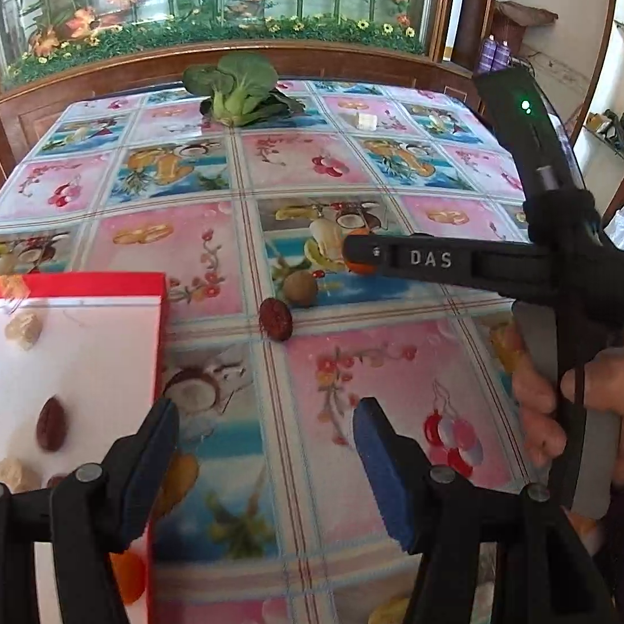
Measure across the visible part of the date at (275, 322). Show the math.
True size: about 2.7 cm
Endpoints: (274, 298), (276, 342)
Apparent size = sqrt((276 - 274)^2 + (342 - 298)^2) = 44 px
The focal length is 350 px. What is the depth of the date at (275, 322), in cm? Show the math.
Depth = focal length * true size / apparent size = 350 * 2.7 / 44 = 21.5 cm
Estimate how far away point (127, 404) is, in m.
0.183
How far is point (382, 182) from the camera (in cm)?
33.3
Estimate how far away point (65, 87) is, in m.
0.910
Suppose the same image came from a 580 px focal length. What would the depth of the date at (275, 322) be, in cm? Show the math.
Depth = focal length * true size / apparent size = 580 * 2.7 / 44 = 35.6 cm
